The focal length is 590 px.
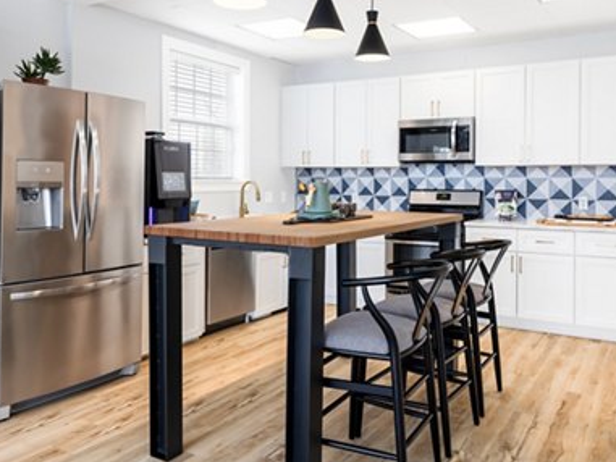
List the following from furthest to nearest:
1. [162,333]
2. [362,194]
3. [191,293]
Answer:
[362,194] → [191,293] → [162,333]

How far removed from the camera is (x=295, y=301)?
87.7 inches

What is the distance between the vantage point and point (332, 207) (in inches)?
122

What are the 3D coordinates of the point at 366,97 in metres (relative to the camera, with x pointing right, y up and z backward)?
(0.58, 1.33, -5.82)

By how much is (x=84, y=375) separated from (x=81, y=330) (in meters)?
0.26

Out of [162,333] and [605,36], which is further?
[605,36]

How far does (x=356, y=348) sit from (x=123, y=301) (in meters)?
1.94

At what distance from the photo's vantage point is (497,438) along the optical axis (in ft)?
9.38

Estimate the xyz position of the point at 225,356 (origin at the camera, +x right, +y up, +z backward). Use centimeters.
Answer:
(-58, -88, -428)

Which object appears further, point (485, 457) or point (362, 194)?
point (362, 194)

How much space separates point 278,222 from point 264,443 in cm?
104

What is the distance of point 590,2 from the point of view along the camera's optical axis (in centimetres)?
409

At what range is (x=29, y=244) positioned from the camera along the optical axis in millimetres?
3200

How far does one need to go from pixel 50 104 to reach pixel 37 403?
164 cm

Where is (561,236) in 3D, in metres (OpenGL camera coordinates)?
(2.05, -0.04, -4.70)

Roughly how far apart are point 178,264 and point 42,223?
1.17 m

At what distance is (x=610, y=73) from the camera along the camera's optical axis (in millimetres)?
4631

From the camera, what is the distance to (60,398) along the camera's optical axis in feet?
11.4

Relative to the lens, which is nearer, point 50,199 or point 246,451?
point 246,451

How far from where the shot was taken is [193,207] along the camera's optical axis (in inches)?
187

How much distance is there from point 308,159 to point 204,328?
227cm

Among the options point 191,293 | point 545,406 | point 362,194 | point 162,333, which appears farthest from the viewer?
point 362,194

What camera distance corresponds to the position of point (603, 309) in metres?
4.57
